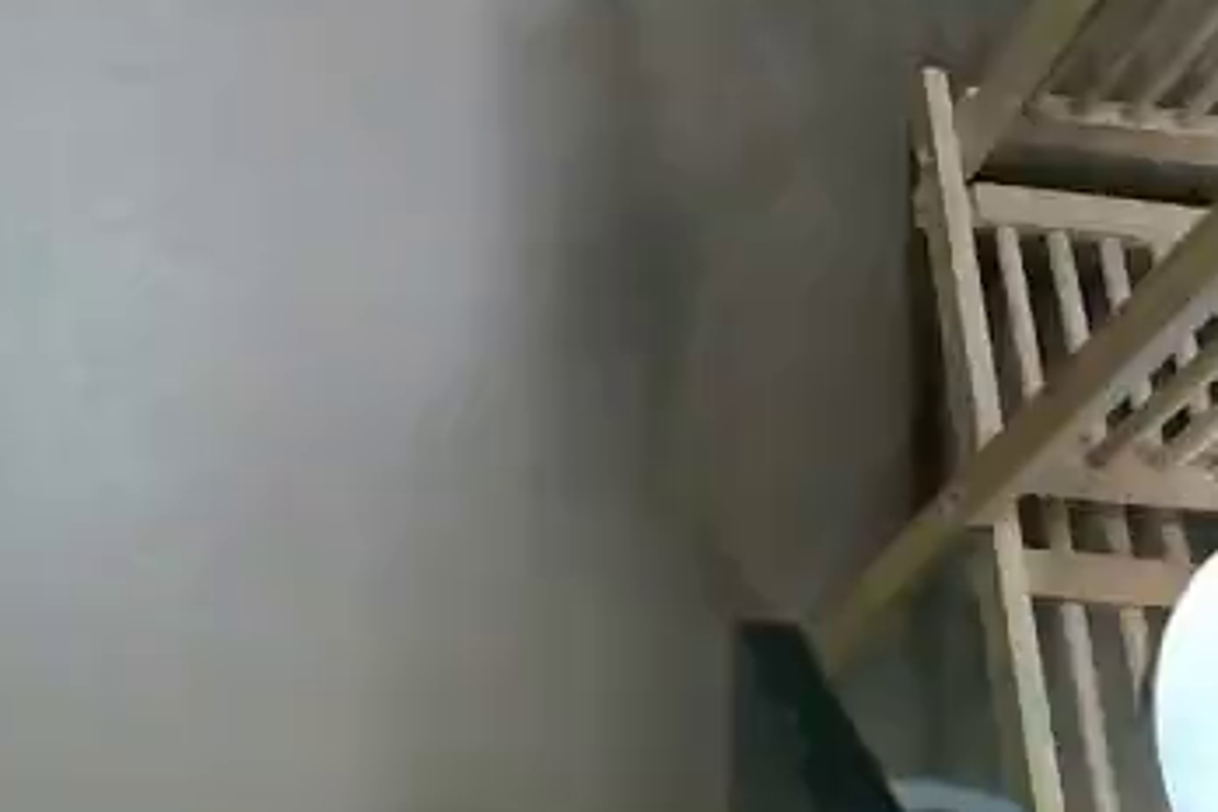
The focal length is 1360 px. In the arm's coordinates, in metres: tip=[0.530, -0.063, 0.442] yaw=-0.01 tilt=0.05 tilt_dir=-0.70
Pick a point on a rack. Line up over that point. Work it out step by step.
Rack: pixel (1177, 288)
Spot straight below the gripper: (367, 156)
Gap right in the image ~ 0.229 m
Gap up in the image ~ -0.010 m
Image right, in the arm's axes = (cos(yaw), sin(yaw)) = (cos(-0.01), sin(-0.01)) = (1.000, -0.010)
Image up, in the arm's axes = (-sin(yaw), cos(yaw)) = (0.010, 1.000)
Move = gap right * image right + gap up * image up = 0.229 * (1.000, -0.010) + (-0.010) * (0.010, 1.000) = (0.229, -0.012) m
New position = tip + move = (0.530, -0.063) + (0.229, -0.012) = (0.759, -0.075) m
Distance to move = sqrt(0.229**2 + (-0.012)**2) = 0.229 m
Lined up before moving (within 0.02 m)? 0.229 >= 0.02, so no
